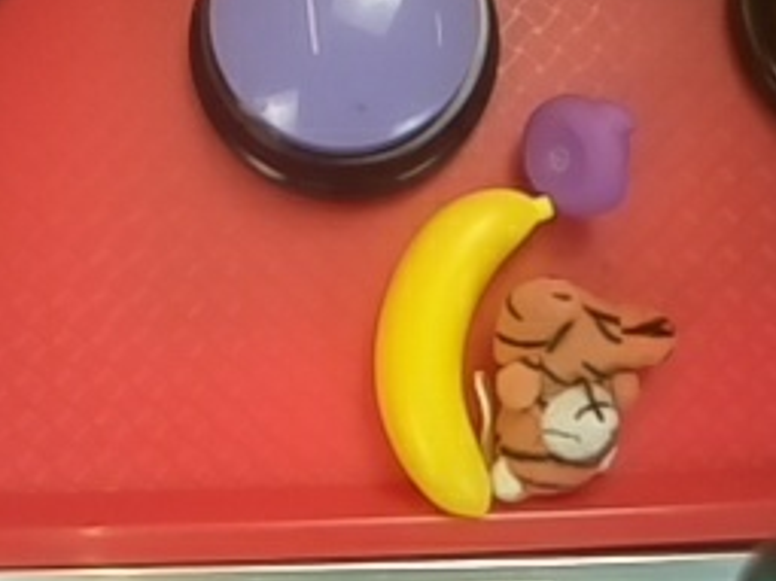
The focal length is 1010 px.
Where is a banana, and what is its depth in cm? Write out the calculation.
Position in the image: (439, 348)
Endpoints: (419, 489), (481, 188)
Size in pixels = sqrt((481 - 419)**2 + (489 - 188)**2) = 307 px
Real size ~ 8.4 cm
Depth = focal length * real size / size in pixels = 1010 * 8.4 / 307 = 27.6 cm
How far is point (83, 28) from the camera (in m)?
0.29
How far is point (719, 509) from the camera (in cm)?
28.1
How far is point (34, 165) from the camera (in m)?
0.29
